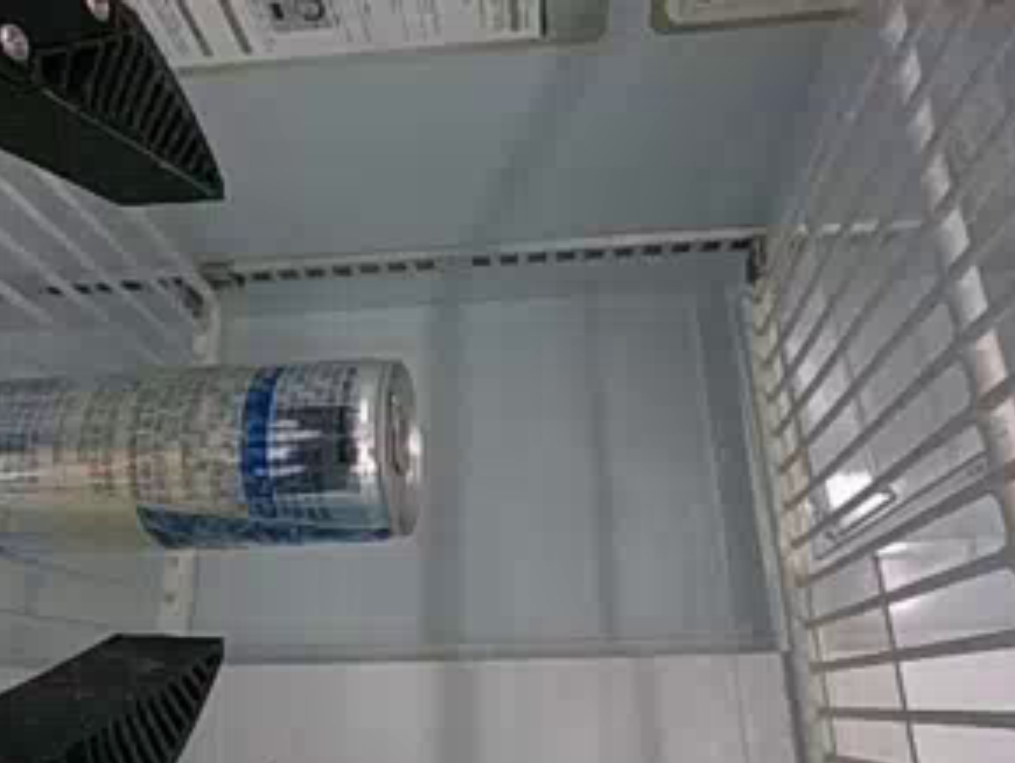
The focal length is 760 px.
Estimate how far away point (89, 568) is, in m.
0.321
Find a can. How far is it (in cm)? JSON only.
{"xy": [211, 456], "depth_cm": 19.8}
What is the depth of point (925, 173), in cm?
19.7
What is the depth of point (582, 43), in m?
0.259
